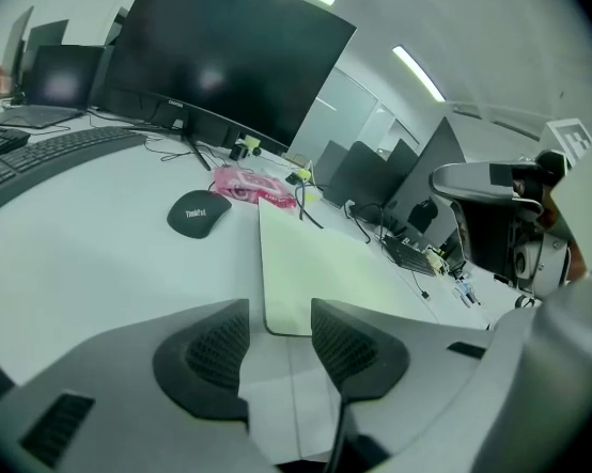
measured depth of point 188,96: 259mm
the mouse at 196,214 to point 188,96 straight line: 357mm
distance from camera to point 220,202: 202mm
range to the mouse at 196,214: 157mm
